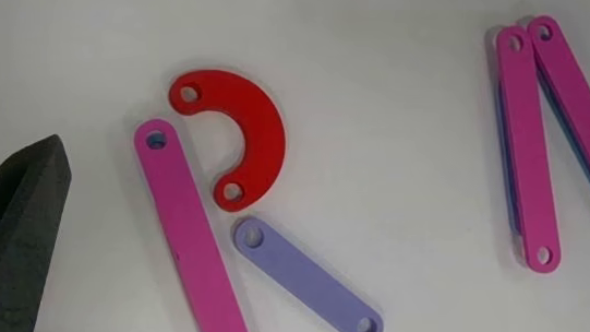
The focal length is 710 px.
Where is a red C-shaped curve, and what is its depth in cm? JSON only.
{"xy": [208, 91], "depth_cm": 33.4}
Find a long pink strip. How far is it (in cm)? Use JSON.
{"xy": [514, 44], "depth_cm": 37.3}
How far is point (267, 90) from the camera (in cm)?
34.7
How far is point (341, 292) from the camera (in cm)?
34.0
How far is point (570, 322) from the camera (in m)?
0.377
